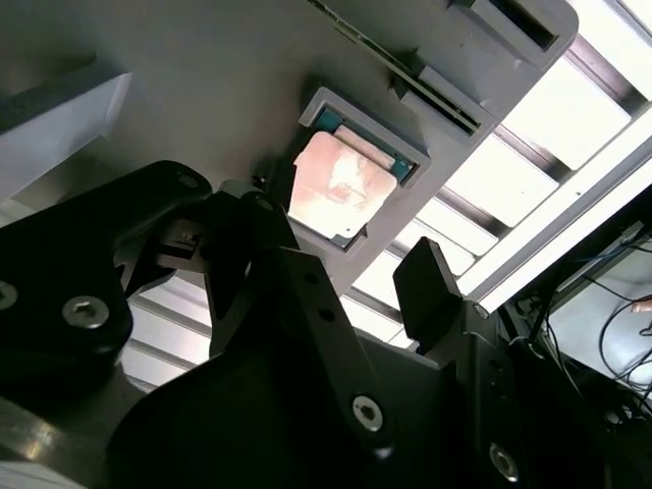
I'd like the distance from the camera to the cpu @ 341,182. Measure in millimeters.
175 millimeters
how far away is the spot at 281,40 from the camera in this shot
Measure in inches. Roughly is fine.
6 inches
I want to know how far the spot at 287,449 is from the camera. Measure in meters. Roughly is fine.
0.06 meters
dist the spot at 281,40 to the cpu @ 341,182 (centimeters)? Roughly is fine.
6 centimeters
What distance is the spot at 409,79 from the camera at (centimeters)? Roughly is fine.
14 centimeters
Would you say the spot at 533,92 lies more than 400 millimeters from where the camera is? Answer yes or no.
no
